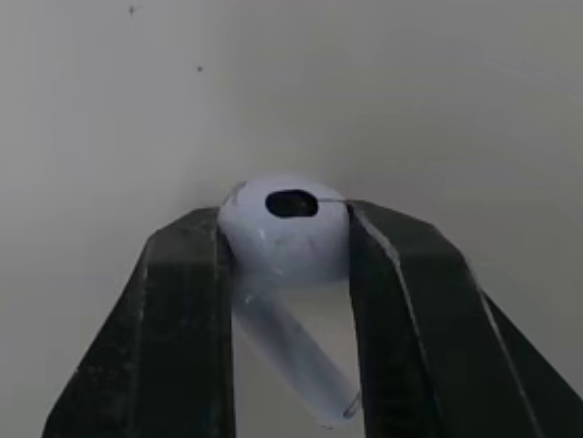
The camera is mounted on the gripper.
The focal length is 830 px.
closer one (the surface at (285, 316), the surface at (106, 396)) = the surface at (106, 396)
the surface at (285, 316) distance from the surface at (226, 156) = 0.023 metres
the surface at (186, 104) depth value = 0.109 metres
